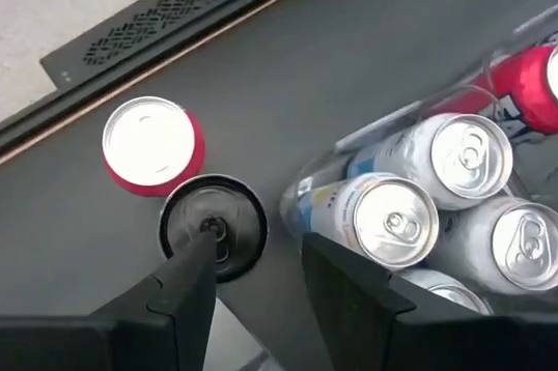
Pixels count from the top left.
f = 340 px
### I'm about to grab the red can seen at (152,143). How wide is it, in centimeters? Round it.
Approximately 6 cm.

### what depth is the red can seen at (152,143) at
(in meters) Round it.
Approximately 0.20 m.

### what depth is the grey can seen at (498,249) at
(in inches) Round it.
Approximately 8 in.

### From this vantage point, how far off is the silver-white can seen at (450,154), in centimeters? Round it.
Approximately 21 cm.

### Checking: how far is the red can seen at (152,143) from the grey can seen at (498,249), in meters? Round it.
Approximately 0.22 m.

